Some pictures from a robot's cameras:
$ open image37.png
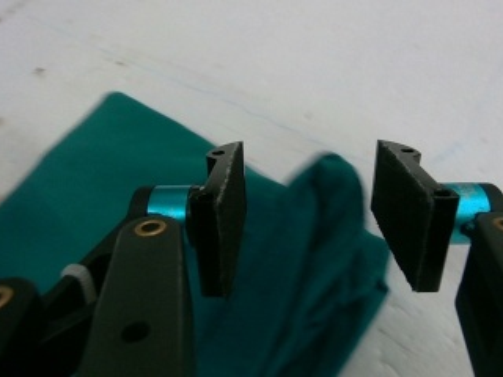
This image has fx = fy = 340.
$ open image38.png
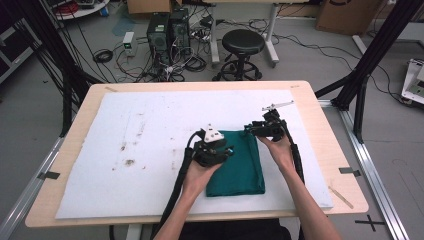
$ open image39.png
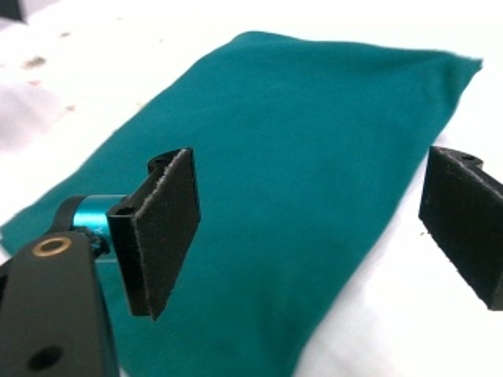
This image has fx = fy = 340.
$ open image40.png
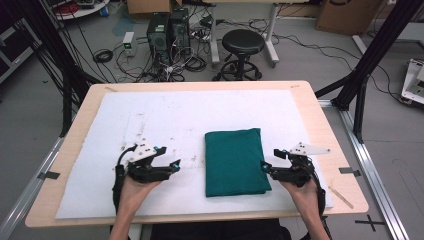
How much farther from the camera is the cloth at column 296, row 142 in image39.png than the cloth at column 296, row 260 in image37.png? 6.6 cm
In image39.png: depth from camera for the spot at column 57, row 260 6.8 cm
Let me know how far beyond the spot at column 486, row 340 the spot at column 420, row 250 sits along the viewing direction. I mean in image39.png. 3.0 cm
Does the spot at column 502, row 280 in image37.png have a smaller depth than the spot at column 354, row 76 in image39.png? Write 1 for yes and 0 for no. 1
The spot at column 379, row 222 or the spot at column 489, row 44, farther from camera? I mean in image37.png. the spot at column 489, row 44
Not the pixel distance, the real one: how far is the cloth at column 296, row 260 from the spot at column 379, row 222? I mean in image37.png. 4.5 cm
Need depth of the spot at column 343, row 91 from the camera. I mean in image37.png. 18.7 cm
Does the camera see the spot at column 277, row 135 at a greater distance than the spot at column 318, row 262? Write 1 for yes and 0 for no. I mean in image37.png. 1
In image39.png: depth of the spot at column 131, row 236 7.5 cm
